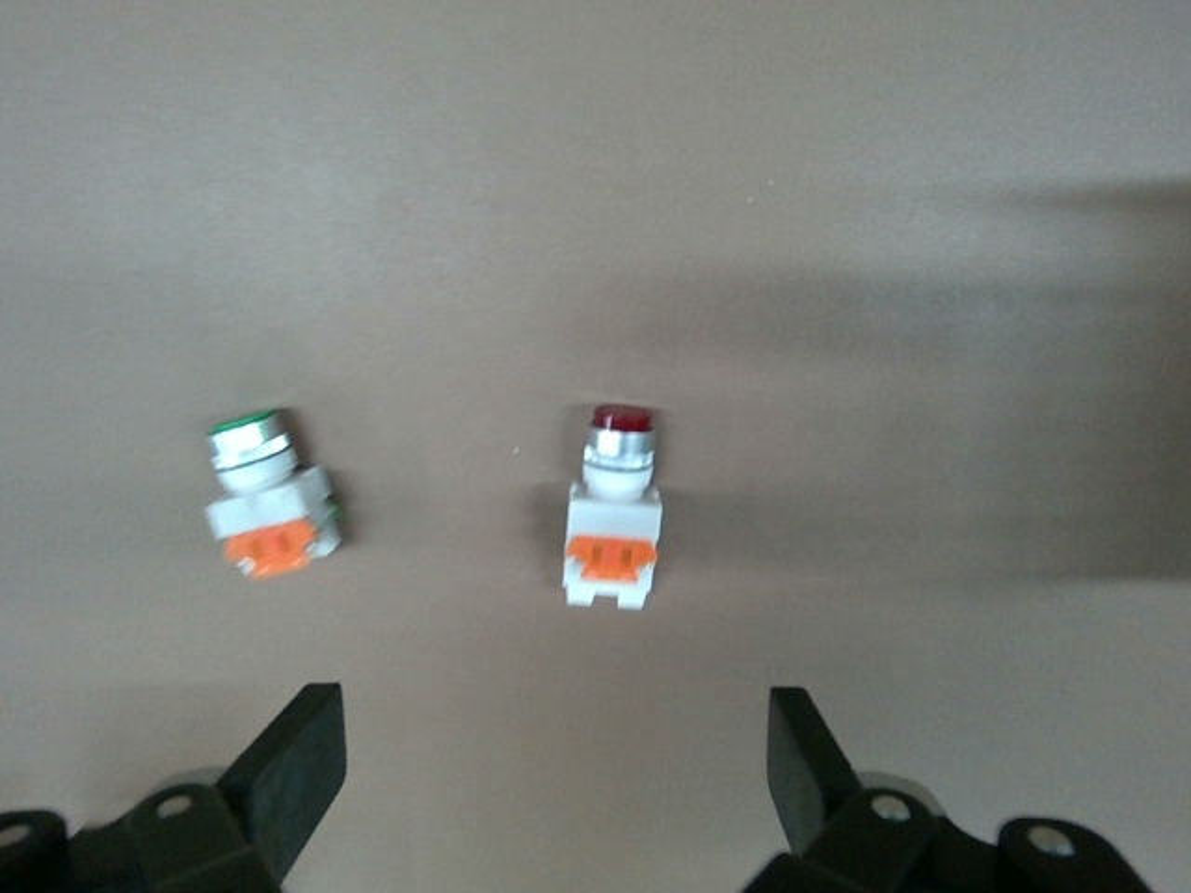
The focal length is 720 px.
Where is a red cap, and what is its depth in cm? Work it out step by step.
Pixel: (615, 417)
Edge pixels: (594, 418), (652, 418)
Span in the image = 652 − 594 = 58 px
Real span ≈ 2.3 cm
Distance from the camera = focal length × real span / span in the image = 720 × 2.3 / 58 = 28.6 cm
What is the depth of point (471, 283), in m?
0.288
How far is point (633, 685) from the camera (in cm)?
33.9
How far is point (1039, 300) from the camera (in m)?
0.297
